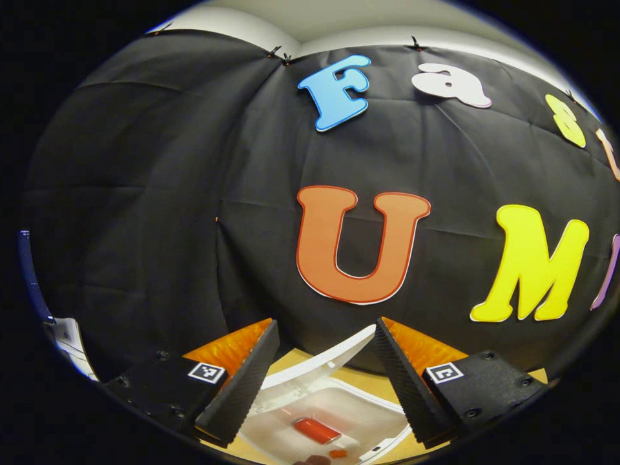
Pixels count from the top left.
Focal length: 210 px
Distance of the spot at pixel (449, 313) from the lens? 0.335 meters
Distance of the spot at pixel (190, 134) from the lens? 0.506 meters
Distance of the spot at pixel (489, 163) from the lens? 0.307 meters
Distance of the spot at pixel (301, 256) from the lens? 0.480 meters
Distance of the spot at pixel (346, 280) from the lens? 0.432 meters
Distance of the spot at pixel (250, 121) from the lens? 0.585 meters
